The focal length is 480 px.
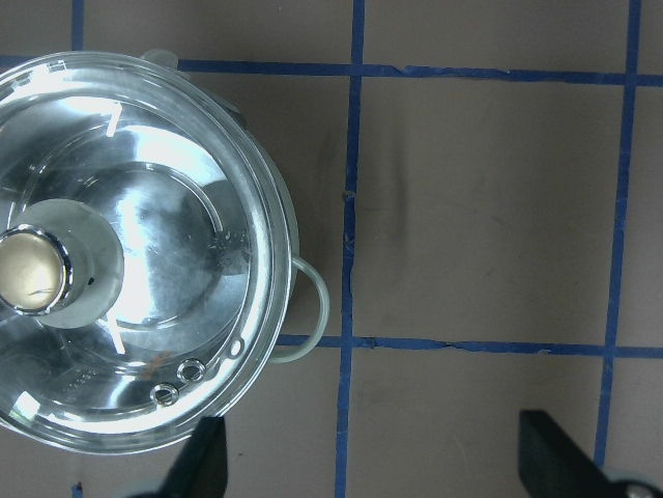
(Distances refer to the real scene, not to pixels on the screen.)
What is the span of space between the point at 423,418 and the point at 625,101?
1.079 feet

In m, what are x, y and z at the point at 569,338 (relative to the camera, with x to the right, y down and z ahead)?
(0.206, 0.083, 0.426)

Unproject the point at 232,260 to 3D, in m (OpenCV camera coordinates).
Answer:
(-0.084, 0.012, 0.381)

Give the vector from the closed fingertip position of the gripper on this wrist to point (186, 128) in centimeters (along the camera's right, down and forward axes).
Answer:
(-10.4, -13.2, 13.5)

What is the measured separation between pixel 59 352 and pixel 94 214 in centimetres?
14.3

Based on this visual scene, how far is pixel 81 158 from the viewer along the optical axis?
36.9cm

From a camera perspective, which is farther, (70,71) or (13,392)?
(13,392)

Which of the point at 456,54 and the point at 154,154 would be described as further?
the point at 456,54

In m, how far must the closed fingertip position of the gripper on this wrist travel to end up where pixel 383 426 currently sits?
0.30

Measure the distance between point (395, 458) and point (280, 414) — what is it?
0.368 ft

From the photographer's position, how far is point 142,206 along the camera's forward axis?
0.37 meters

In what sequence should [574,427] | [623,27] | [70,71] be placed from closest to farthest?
[70,71]
[623,27]
[574,427]

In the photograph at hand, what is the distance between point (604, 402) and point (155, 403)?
1.253 feet

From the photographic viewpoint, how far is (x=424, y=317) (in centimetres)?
42.6

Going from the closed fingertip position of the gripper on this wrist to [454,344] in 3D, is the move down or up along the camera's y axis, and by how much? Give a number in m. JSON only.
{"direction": "down", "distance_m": 0.029}

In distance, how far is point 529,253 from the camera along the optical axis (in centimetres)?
42.1

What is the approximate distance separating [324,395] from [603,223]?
289mm

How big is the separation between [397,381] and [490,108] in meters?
0.25

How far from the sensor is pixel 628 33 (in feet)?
1.33

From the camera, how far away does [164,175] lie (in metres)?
0.37

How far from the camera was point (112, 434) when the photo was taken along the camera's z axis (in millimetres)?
297

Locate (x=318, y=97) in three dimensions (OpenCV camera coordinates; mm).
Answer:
(-17, -128, 412)

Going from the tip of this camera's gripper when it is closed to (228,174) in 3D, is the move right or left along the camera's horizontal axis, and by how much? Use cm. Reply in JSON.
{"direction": "left", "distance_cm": 7.7}

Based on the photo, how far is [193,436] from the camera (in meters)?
0.13

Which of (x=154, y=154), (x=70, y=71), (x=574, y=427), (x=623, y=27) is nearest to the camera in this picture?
(x=70, y=71)

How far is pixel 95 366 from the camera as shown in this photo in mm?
341
